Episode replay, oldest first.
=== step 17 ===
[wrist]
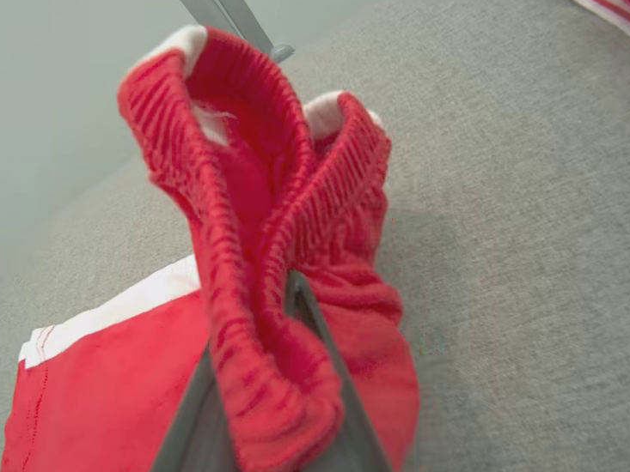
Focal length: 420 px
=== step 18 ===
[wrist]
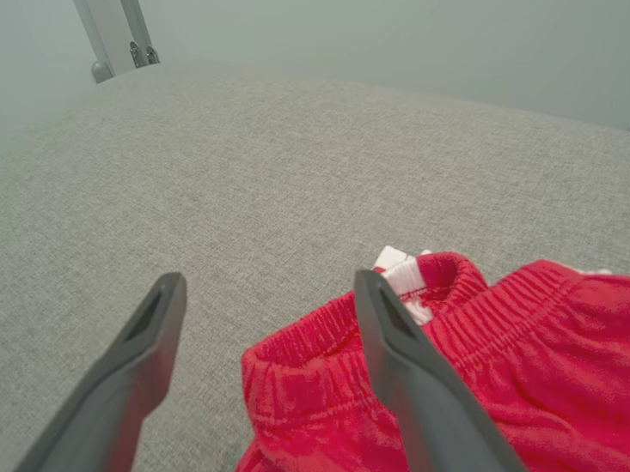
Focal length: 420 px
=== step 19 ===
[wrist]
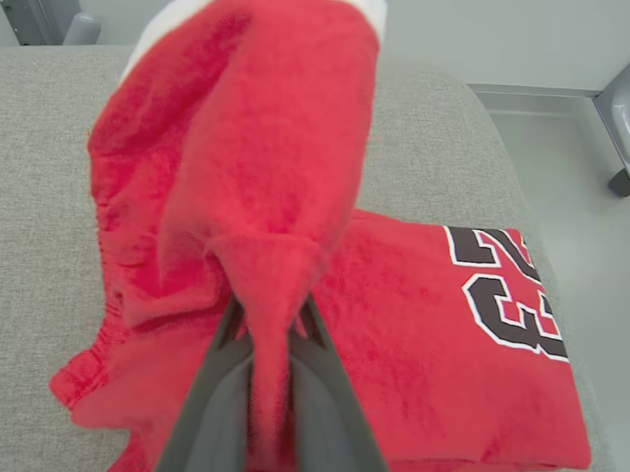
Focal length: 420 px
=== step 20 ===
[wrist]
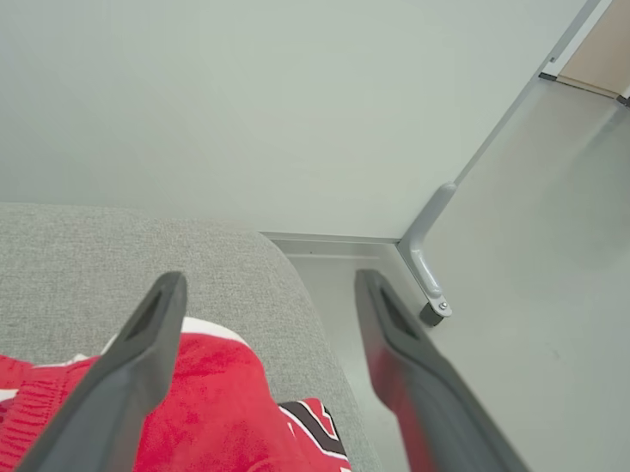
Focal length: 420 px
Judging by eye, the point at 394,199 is 87.3 centimetres from the camera.
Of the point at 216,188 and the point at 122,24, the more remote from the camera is the point at 216,188.
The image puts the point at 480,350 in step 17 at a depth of 15.3 centimetres.
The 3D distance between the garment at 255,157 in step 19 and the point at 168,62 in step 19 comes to 3.9 centimetres.
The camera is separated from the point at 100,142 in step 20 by 57.2 centimetres.
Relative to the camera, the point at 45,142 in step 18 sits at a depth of 38.7 centimetres.
